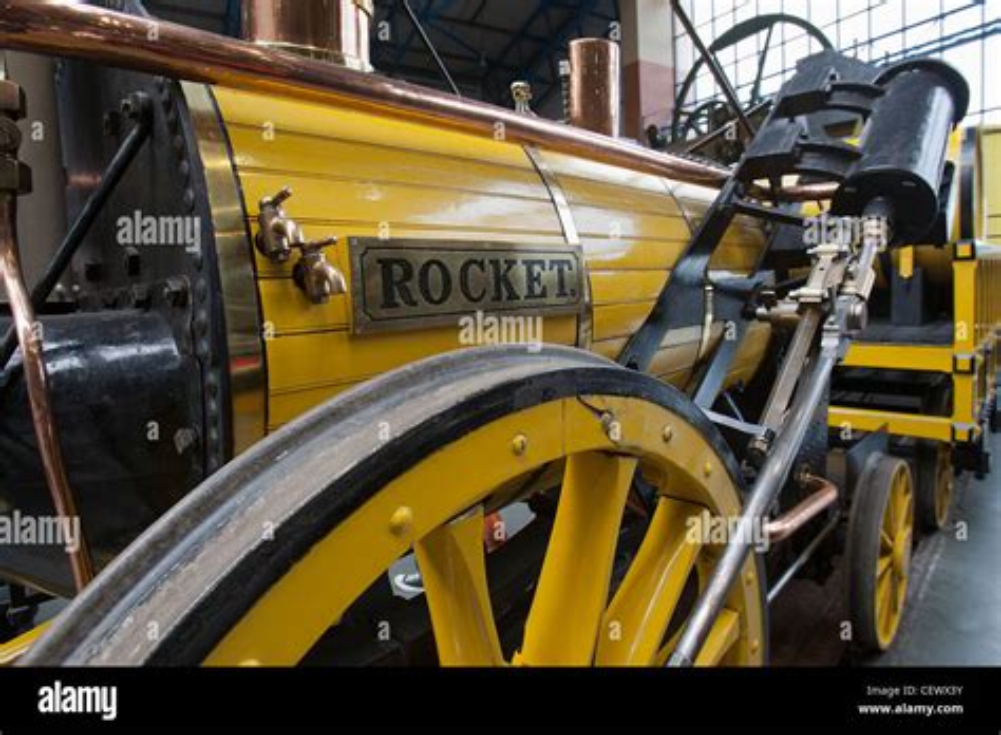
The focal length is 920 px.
**What's farther from the viewpoint: the yellow wheel spoke at (x=579, y=562) or the wooden spoked wheel at (x=436, y=507)?**
The yellow wheel spoke.

**Is it the case that the black cylinder at (x=907, y=144) lies farther from the camera than the spot at pixel (x=355, y=556)? (Y/N)**
Y.

**What's the z-distance of the spot at pixel (x=273, y=100) from the camera? No need to be exact.**
1.7 metres.

**What's the camera depth reading for the spot at pixel (x=74, y=43)? No need to be exact.**
1.4 metres.

**what depth is the spot at pixel (x=148, y=104) at
No need to be exact.**
1.6 metres.

**How far would I have to move to get from the black cylinder at (x=907, y=144) to the yellow wheel spoke at (x=579, y=562) in a straight line? No need to be exact.**
1.7 metres.

